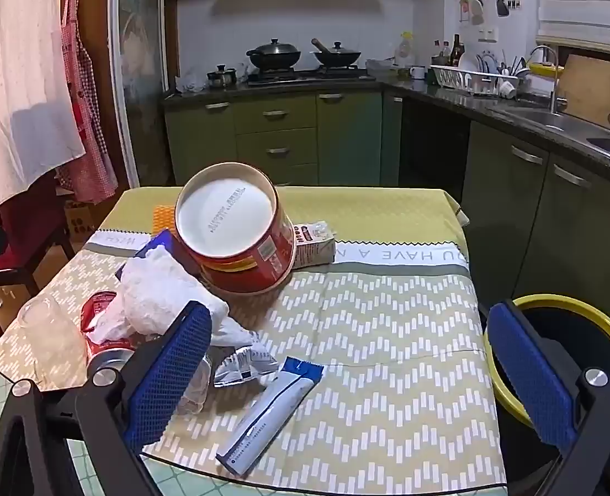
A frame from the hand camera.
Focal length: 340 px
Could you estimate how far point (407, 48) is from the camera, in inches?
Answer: 83.7 in
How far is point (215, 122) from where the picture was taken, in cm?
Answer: 177.6 cm
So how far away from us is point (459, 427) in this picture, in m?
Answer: 0.235 m
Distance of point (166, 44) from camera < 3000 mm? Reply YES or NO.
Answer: YES
